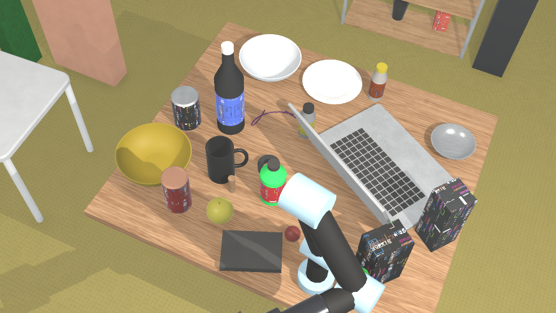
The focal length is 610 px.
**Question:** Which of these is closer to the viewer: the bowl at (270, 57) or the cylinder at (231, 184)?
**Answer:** the cylinder

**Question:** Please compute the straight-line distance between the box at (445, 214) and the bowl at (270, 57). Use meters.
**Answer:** 0.76 m

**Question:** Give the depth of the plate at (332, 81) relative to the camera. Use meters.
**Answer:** 1.81 m

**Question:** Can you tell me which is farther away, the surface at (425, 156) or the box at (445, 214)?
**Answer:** the surface at (425, 156)

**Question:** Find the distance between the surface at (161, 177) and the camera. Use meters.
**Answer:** 1.46 m

